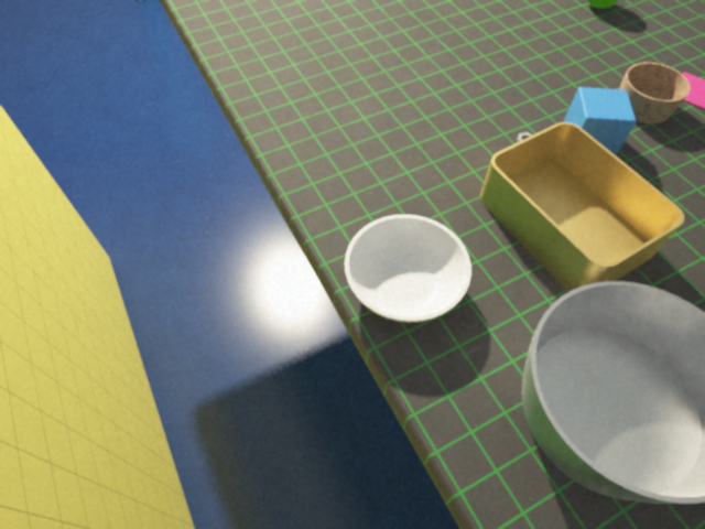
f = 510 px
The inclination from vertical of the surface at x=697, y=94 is 90°.
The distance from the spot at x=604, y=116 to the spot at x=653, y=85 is 14 cm.
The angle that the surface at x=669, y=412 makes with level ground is 0°.
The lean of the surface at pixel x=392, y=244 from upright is 47°.
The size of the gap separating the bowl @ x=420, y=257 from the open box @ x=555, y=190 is 6 cm.
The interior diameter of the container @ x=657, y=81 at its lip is 6 cm.
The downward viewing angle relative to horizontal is 57°.
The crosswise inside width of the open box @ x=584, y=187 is 10 cm.
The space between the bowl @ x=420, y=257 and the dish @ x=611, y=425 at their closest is 6 cm.
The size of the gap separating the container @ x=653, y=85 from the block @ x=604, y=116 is 3 cm.
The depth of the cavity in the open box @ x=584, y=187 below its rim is 5 cm.
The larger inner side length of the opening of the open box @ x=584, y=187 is 13 cm.
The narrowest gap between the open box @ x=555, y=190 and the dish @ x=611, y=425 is 2 cm.
